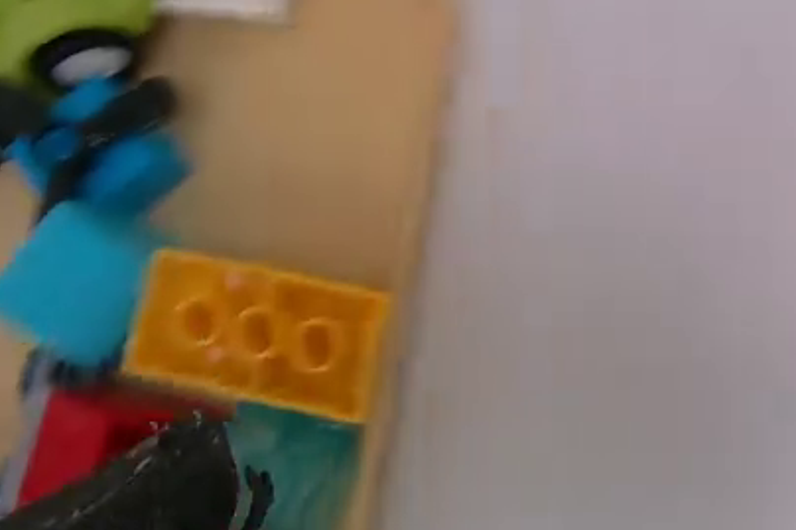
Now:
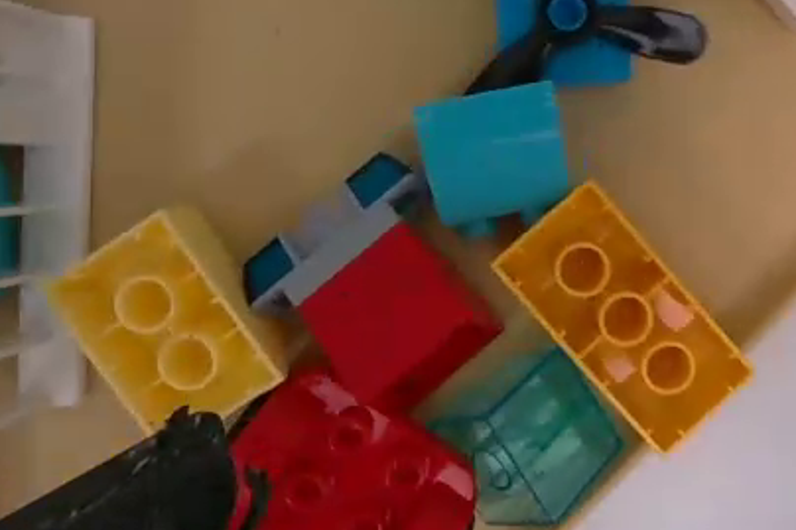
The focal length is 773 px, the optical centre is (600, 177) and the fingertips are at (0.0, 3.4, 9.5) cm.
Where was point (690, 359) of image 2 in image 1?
[331, 324]
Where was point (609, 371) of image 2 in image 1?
[274, 381]
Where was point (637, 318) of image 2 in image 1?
[267, 324]
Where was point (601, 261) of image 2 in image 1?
[211, 302]
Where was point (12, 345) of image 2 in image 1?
out of view
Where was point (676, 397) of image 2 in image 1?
[340, 362]
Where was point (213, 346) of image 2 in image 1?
out of view
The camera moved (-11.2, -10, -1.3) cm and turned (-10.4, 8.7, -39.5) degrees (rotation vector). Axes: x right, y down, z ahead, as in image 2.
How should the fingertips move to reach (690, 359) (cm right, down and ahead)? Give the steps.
Same point in image 1: (331, 324)
Lens distortion: small
Without the rotation = (331, 324) rotated by (10.4, -8.7, 39.5) degrees = (211, -62)
Shift in x = 211 - 690 = -479 px
Pixels from centre = 211 - 600 = -389 px
Depth = (focal length * move right - pixels from centre * move ahead) / shift = (773 * (-11.2) - (-389) * (-1.3)) / (-479) = (-8657.6 - 505.7) / (-479) = -9163.3 / (-479) = 19.1 cm
Right of the camera = (x - centre x) * depth / focal length = (690 - 600) * 19.1 / 773 = 2.2 cm
Down from the camera = (y - centre y) * depth / focal length = (359 - 177) * 19.1 / 773 = 4.5 cm
From the fingertips = (right, down, depth) - fingertips = (2.2, 4.5, 19.1) - (0.0, 3.4, 9.5) = (2.2, 1.1, 9.6) cm
Would closing now pinch that exact spot? no
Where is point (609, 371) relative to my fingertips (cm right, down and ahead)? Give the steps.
Same point in image 1: (274, 381)
Lens distortion: small
Without the rotation = (274, 381) rotated by (10.4, -8.7, 39.5) degrees = (121, -55)
Shift in x = 121 - 609 = -488 px
Pixels from centre = 121 - 600 = -479 px
Depth = (focal length * move right - pixels from centre * move ahead) / shift = (773 * (-11.2) - (-479) * (-1.3)) / (-488) = (-8657.6 - 622.7) / (-488) = -9280.3 / (-488) = 19.0 cm
Right of the camera = (x - centre x) * depth / focal length = (609 - 600) * 19.0 / 773 = 0.2 cm
Down from the camera = (y - centre y) * depth / focal length = (371 - 177) * 19.0 / 773 = 4.8 cm
From the fingertips = (right, down, depth) - fingertips = (0.2, 4.8, 19.0) - (0.0, 3.4, 9.5) = (0.2, 1.4, 9.5) cm
Would closing now pinch that exact spot? no
